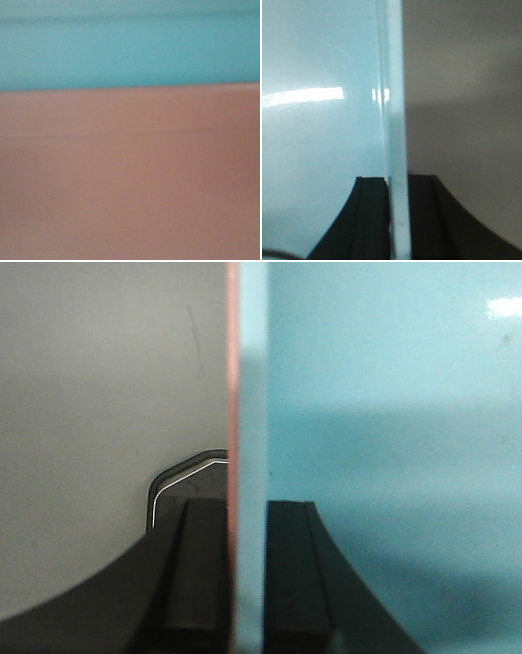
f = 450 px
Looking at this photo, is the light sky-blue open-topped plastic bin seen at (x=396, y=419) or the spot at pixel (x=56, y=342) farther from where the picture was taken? The spot at pixel (x=56, y=342).
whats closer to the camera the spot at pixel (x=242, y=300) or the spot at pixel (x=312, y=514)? The spot at pixel (x=242, y=300).
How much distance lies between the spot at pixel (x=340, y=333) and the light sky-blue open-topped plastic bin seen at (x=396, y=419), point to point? 36 millimetres.
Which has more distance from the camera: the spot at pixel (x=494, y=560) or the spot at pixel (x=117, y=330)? The spot at pixel (x=117, y=330).
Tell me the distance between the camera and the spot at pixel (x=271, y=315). 169 millimetres.
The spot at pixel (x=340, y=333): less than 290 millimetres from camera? Yes.
